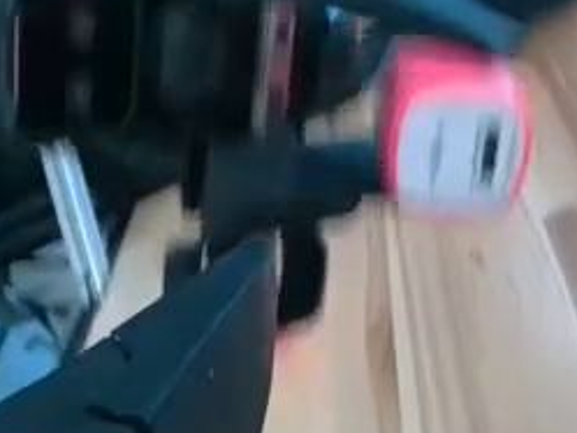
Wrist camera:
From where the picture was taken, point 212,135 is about 22 centimetres away.
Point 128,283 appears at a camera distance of 57 centimetres.
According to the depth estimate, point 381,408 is 35 centimetres from the camera.
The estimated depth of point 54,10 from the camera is 19 centimetres.
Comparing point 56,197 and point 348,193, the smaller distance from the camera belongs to point 348,193.
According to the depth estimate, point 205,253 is 22 centimetres from the camera.
